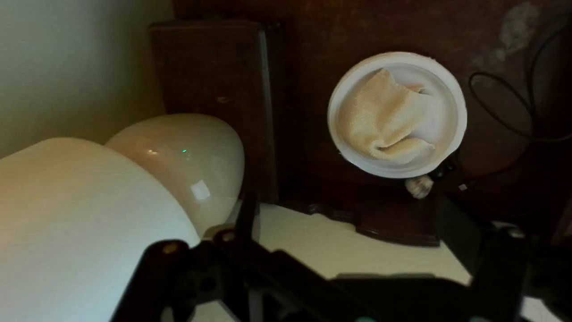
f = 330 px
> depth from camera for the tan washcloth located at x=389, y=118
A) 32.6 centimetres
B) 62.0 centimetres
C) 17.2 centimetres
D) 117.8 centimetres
B
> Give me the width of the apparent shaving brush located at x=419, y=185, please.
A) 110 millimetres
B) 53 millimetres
B
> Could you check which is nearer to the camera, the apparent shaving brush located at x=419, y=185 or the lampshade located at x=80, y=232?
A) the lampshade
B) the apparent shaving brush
A
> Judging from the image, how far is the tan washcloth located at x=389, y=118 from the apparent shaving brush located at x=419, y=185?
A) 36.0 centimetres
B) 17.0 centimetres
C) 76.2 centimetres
B
